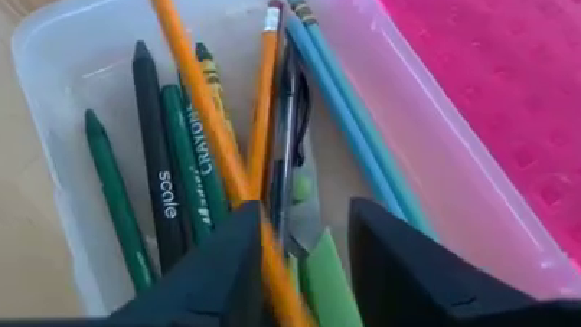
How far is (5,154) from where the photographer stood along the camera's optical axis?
18.3cm

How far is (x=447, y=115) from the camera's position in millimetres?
173

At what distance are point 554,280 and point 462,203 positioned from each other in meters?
0.039

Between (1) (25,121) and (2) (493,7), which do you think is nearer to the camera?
(1) (25,121)

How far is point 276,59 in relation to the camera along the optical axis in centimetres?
18.7

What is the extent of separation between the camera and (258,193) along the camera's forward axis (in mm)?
163

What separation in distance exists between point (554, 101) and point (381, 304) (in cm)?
15.8

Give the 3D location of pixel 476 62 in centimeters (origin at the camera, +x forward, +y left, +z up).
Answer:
(20.7, -8.0, 4.4)

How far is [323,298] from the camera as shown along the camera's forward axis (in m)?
0.156

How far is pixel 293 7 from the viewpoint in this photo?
199 millimetres

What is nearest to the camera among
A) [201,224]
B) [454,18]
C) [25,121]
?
[201,224]

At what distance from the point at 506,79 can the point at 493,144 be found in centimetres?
3.1

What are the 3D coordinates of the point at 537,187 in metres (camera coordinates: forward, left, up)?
(0.189, -0.095, -0.009)

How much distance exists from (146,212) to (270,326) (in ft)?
0.211

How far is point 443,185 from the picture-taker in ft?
0.620

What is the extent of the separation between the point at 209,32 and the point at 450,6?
4.36 inches

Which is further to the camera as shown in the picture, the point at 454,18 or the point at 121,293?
the point at 454,18

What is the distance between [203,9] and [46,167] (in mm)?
93

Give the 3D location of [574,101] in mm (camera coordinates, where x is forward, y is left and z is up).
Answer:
(200, -117, 26)

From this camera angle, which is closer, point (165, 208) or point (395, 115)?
point (165, 208)

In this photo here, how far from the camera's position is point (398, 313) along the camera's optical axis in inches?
2.99

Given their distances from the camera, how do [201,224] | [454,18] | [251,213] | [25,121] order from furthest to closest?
[454,18] > [25,121] > [201,224] > [251,213]

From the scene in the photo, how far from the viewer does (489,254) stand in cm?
18.2
